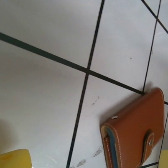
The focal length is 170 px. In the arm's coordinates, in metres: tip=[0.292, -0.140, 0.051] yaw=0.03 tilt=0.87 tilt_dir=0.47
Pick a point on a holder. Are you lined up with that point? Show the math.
Holder: at (135, 136)
Spot straight below the gripper: (53, 138)
Offset right in the picture: about 0.091 m
Offset up in the picture: about -0.020 m
Picture right, in the arm's axes = (cos(yaw), sin(yaw)) = (cos(0.03), sin(0.03)) = (1.000, 0.030)
Picture up, in the arm's axes = (-sin(yaw), cos(yaw)) = (-0.030, 1.000)
Move = offset right * picture right + offset up * picture up = 0.091 * (1.000, 0.030) + (-0.020) * (-0.030, 1.000) = (0.092, -0.017) m
Goal = tip + move = (0.292, -0.140) + (0.092, -0.017) = (0.384, -0.157) m
Distance to move = sqrt(0.092^2 + (-0.017)^2) = 0.094 m
Lined up (within 0.02 m)? 0.094 >= 0.02, so no
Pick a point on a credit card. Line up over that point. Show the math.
Credit card: at (113, 155)
Spot straight below the gripper: (53, 138)
Offset right in the picture: about 0.062 m
Offset up in the picture: about -0.034 m
Picture right, in the arm's axes = (cos(yaw), sin(yaw)) = (cos(0.03), sin(0.03)) = (1.000, 0.030)
Picture up, in the arm's axes = (-sin(yaw), cos(yaw)) = (-0.030, 1.000)
Move = offset right * picture right + offset up * picture up = 0.062 * (1.000, 0.030) + (-0.034) * (-0.030, 1.000) = (0.063, -0.032) m
Goal = tip + move = (0.292, -0.140) + (0.063, -0.032) = (0.355, -0.172) m
Distance to move = sqrt(0.063^2 + (-0.032)^2) = 0.071 m
Lined up before moving (within 0.02 m)? 0.071 >= 0.02, so no
